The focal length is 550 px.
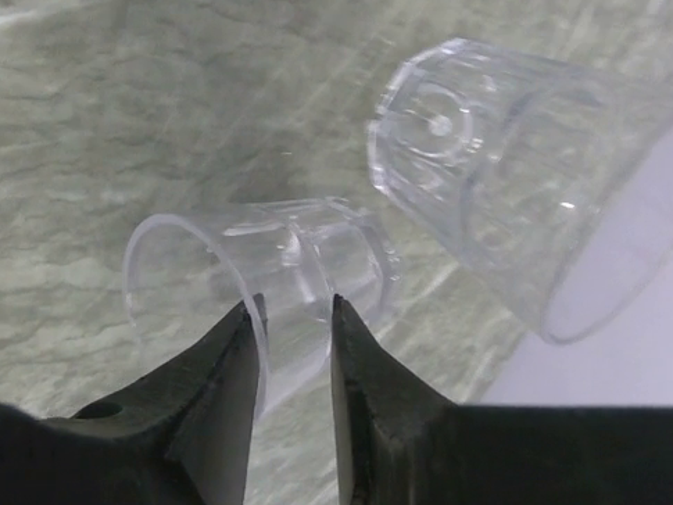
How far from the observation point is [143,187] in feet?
0.518

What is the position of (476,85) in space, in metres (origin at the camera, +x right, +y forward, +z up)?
(0.045, 0.176, 0.054)

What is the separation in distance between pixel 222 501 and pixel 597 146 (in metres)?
0.123

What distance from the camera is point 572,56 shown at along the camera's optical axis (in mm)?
256

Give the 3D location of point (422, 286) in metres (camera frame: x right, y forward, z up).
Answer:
(0.044, 0.287, -0.018)

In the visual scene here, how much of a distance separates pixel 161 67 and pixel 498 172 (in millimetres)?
99

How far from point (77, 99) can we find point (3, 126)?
0.018m

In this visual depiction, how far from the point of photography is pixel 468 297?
326 mm

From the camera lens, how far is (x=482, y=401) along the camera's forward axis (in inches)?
17.58

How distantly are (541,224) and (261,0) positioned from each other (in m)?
0.099

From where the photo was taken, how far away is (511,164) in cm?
15.8

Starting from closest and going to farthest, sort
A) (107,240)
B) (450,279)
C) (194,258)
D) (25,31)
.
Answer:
(25,31) → (107,240) → (194,258) → (450,279)

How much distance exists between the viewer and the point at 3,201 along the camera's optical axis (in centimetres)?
13.6

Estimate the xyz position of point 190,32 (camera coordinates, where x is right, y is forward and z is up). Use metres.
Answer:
(-0.039, 0.142, 0.058)

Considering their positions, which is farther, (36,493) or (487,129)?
(487,129)

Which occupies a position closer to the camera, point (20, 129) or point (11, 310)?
point (20, 129)

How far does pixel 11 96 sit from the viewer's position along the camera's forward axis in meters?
0.124

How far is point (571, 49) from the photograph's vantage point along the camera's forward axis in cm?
25.3

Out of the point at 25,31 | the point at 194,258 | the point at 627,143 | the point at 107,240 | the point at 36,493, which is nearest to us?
the point at 36,493

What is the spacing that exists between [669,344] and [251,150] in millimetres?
341

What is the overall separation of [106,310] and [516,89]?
14.5 centimetres

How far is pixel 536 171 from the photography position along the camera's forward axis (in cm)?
15.3
